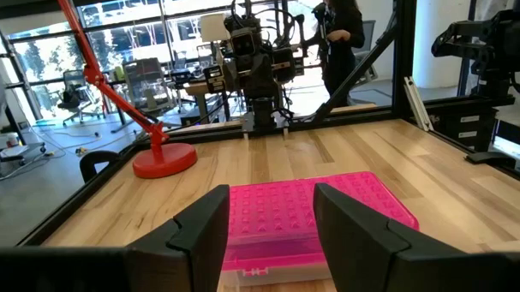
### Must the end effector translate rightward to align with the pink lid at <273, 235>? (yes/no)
Yes.

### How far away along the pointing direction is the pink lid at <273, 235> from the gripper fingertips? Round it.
13 cm more.

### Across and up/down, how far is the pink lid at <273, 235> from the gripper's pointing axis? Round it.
Move 2 cm right and 12 cm down.

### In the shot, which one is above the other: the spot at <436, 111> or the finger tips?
In the shot, the spot at <436, 111> is above the finger tips.

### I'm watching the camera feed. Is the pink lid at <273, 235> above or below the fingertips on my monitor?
The pink lid at <273, 235> appears below the fingertips in the shot.

